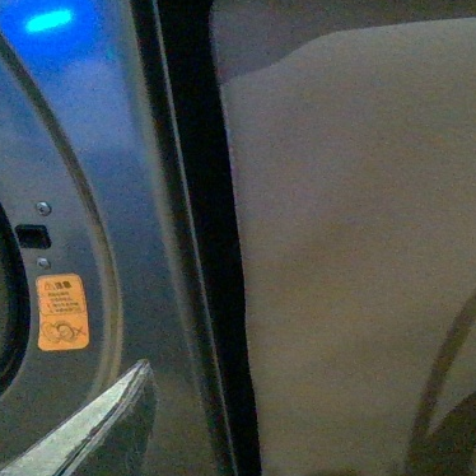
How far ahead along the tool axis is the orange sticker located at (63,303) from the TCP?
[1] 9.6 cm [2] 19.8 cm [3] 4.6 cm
[2]
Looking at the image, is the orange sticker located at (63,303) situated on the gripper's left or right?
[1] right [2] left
[2]
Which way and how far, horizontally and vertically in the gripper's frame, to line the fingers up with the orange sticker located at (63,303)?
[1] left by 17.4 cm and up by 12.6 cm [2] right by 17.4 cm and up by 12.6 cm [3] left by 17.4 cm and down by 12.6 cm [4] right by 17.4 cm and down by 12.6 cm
[3]
